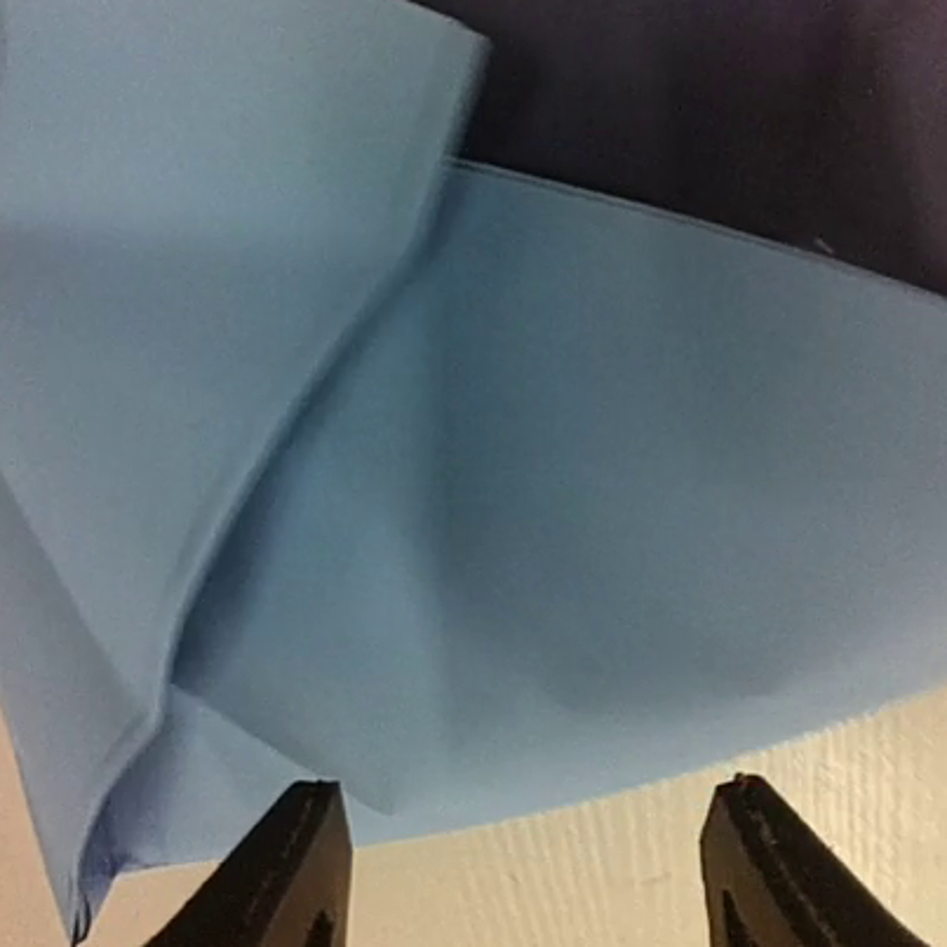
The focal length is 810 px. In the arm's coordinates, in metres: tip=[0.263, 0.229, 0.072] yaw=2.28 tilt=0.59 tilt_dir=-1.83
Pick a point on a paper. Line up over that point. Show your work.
Paper: pixel (475, 494)
Going straight down, the gripper lands at: (659, 659)
Offset right in the picture ~ -0.040 m
Offset up in the picture ~ 0.035 m
Picture right, in the arm's axes = (cos(yaw), sin(yaw)) = (cos(2.28), sin(2.28)) = (-0.651, 0.759)
Picture up, in the arm's axes = (-sin(yaw), cos(yaw)) = (-0.759, -0.651)
Move = offset right * picture right + offset up * picture up = -0.040 * (-0.651, 0.759) + 0.035 * (-0.759, -0.651) = (-0.001, -0.053) m
Target = tip + move = (0.263, 0.229) + (-0.001, -0.053) = (0.262, 0.176) m
Length of the move = sqrt((-0.001)**2 + (-0.053)**2) = 0.053 m
Lined up already (within 0.02 m)? 0.053 >= 0.02, so no
